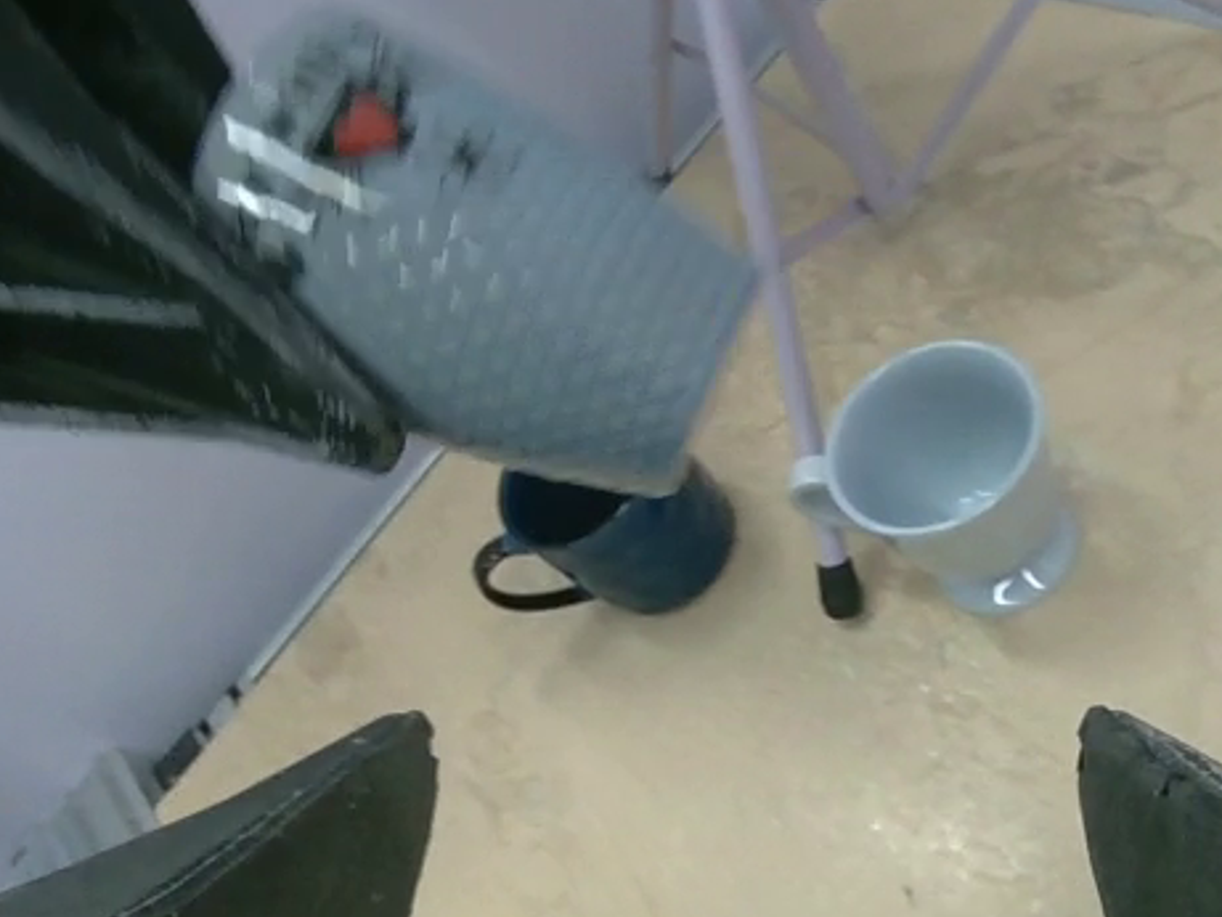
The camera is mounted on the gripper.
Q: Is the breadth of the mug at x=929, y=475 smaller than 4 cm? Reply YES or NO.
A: NO
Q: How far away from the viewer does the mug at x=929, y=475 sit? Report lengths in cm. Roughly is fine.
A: 49
